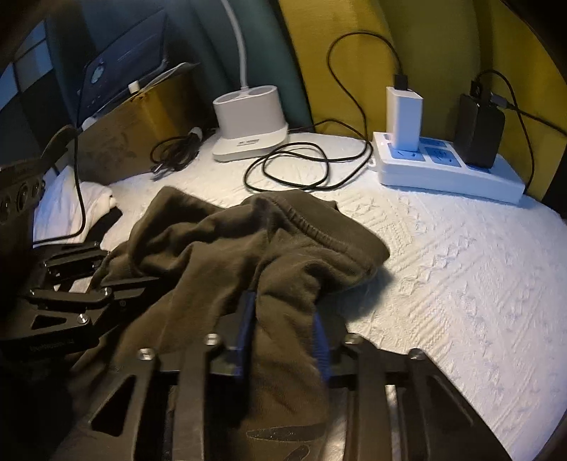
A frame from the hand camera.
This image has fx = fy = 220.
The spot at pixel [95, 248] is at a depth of 137mm.
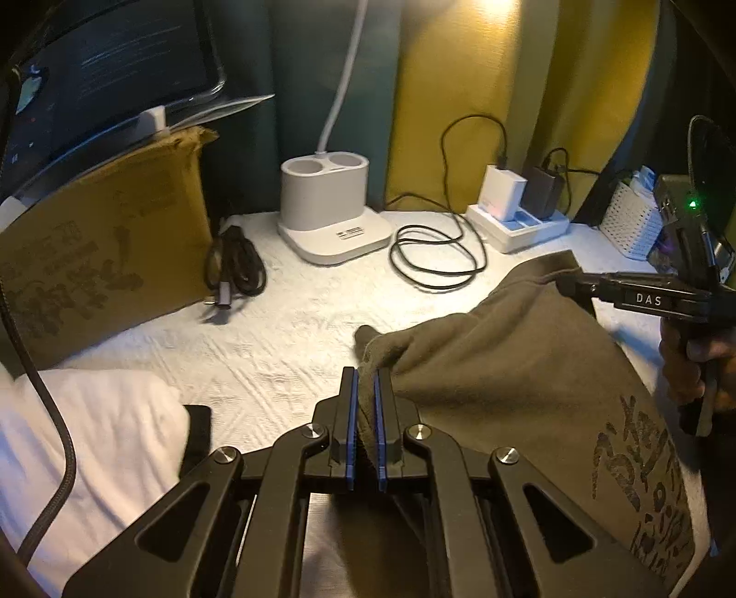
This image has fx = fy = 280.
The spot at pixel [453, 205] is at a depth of 338mm.
